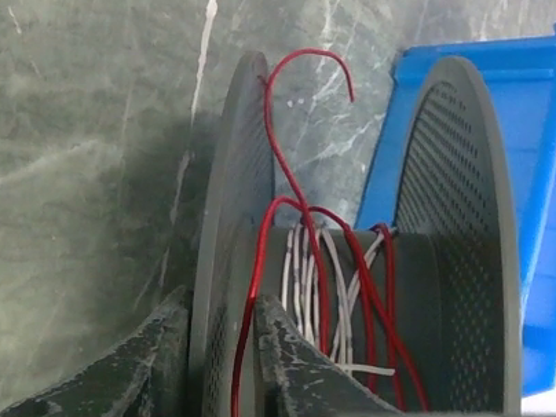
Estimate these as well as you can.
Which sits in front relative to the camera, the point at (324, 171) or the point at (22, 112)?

The closer one is the point at (22, 112).

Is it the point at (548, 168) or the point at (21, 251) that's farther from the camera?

the point at (548, 168)

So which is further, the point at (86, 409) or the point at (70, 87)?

That's the point at (70, 87).

